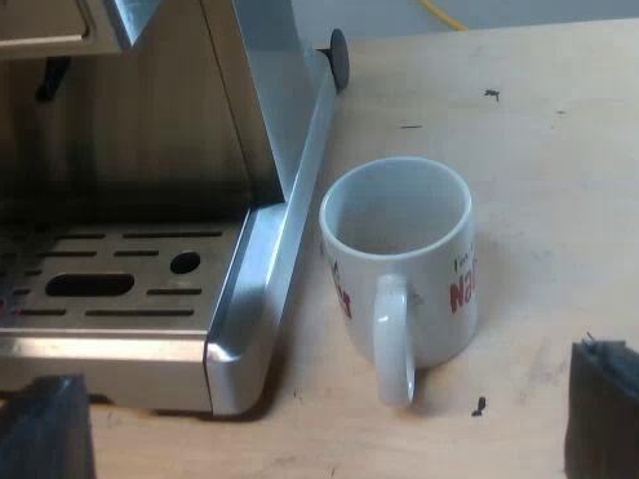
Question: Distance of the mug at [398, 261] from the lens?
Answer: From the lens, the mug at [398, 261] is about 395 millimetres away.

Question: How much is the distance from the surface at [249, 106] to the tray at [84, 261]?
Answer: The real-world distance between the surface at [249, 106] and the tray at [84, 261] is approximately 141 millimetres.

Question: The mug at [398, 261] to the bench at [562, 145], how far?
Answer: The distance of the mug at [398, 261] from the bench at [562, 145] is about 248 millimetres.

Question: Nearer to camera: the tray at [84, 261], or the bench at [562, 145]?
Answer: Looking at the tray at [84, 261] and the bench at [562, 145], the camera sits closer to the tray.

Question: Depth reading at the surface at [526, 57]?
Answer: Judging by eye, the surface at [526, 57] is 676 millimetres from the camera.

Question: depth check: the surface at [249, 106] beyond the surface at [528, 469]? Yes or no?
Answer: yes

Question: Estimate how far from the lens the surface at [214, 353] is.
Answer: The photo places the surface at [214, 353] at a depth of 422 millimetres.

